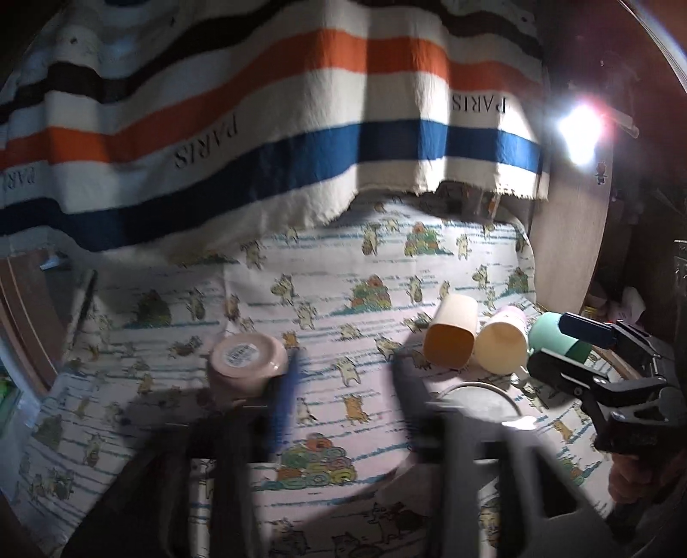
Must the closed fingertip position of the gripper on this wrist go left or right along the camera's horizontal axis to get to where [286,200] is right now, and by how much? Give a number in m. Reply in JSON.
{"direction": "left", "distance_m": 0.065}

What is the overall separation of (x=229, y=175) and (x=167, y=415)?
0.30 meters

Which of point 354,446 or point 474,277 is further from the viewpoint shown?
point 474,277

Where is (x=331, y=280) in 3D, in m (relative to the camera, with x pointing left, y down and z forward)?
(0.020, -0.011, 0.450)

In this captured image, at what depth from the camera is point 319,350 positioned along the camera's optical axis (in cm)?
37.3

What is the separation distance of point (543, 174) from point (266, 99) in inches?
21.19

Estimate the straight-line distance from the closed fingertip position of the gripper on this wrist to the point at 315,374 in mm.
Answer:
216

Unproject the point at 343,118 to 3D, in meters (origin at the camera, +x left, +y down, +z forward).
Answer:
(-0.001, -0.207, 0.279)

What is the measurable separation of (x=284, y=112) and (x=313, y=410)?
1.122 ft

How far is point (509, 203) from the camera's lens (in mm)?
537

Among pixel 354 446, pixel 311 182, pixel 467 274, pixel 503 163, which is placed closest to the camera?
pixel 354 446

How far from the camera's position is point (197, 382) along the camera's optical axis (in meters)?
0.29

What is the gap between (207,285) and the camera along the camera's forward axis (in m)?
0.40

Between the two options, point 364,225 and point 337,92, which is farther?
point 364,225

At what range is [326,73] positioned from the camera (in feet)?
0.77

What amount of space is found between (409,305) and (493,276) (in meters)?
0.22

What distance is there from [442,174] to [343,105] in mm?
238

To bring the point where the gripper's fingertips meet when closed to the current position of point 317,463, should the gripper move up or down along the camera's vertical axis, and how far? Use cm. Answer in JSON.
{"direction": "down", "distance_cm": 13.7}

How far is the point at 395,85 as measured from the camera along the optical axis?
0.29 meters

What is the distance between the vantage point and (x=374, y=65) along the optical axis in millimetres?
281

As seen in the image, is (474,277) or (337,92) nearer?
(337,92)

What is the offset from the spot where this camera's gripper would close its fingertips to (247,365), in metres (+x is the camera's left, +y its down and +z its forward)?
(0.083, 0.035, 0.083)

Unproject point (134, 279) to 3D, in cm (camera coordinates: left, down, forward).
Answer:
(36.3, -1.2, 35.6)

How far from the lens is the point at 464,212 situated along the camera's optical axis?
50.5 centimetres

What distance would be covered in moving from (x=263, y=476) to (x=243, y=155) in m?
0.34

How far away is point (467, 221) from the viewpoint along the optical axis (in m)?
0.49

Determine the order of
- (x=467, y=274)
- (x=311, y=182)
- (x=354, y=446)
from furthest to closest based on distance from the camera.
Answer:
(x=467, y=274) → (x=311, y=182) → (x=354, y=446)
